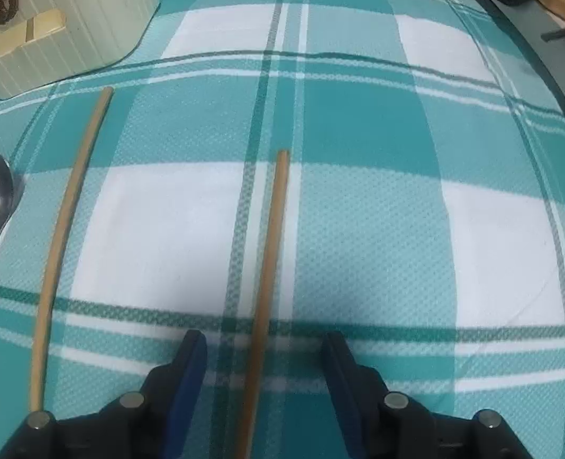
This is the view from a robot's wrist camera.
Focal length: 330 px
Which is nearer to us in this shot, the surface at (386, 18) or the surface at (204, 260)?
The surface at (204, 260) is closer to the camera.
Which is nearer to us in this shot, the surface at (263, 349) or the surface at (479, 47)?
The surface at (263, 349) is closer to the camera.
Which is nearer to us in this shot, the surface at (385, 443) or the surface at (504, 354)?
The surface at (385, 443) is closer to the camera.
